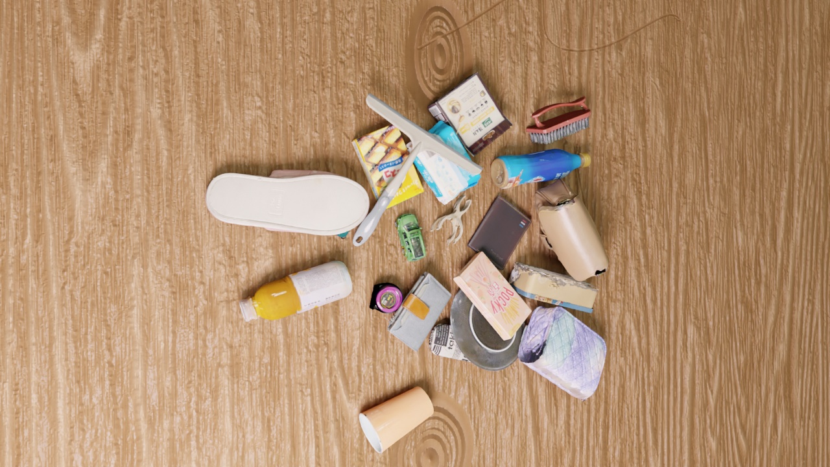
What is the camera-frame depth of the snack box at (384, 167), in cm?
110.1
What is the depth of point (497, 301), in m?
1.133
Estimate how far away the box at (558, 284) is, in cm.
120.4
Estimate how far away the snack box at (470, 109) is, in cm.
115.3
